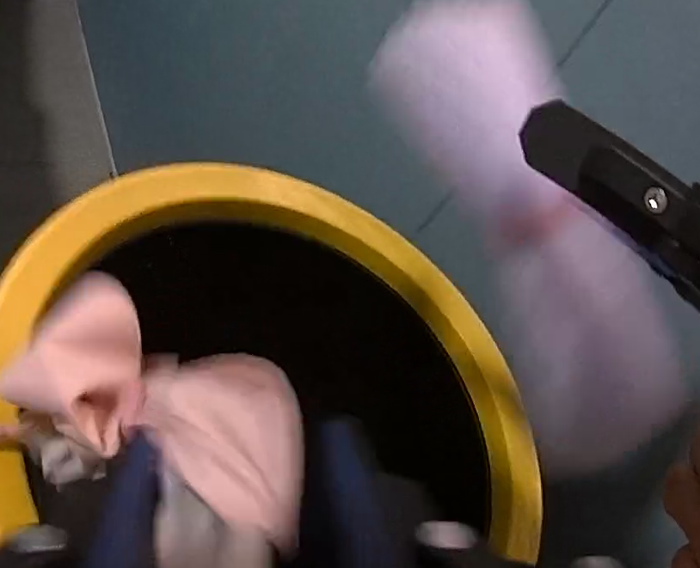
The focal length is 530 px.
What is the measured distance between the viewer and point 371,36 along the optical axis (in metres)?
0.435

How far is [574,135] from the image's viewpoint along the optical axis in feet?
0.386

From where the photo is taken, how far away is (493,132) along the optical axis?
354mm

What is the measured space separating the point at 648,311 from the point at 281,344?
0.749 ft

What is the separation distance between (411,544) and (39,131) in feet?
3.634

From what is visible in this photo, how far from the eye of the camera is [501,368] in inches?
11.47

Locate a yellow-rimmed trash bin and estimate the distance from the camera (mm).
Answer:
(497,376), 288 mm

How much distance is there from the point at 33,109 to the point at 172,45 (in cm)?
43.4

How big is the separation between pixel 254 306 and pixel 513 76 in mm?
236

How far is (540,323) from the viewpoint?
336 millimetres

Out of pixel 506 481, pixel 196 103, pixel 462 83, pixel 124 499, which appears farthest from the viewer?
pixel 196 103

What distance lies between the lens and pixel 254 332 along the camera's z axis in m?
0.317

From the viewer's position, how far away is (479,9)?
1.147ft

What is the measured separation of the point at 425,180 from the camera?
40.5 cm

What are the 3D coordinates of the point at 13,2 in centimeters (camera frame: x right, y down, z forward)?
(-91.4, -84.2, 113.5)

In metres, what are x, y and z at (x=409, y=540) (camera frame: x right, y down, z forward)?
(0.012, 0.043, 0.083)

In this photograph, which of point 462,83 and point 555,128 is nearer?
point 555,128
